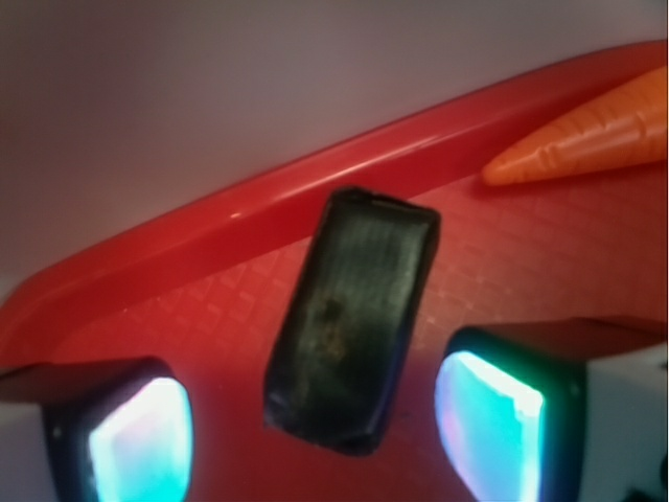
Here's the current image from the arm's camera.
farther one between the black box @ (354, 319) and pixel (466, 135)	Pixel (466, 135).
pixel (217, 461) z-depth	9.7 centimeters.
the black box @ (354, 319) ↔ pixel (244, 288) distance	5.6 centimeters.
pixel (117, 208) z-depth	9.8 centimeters.
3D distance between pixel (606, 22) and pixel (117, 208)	15.7 centimeters.
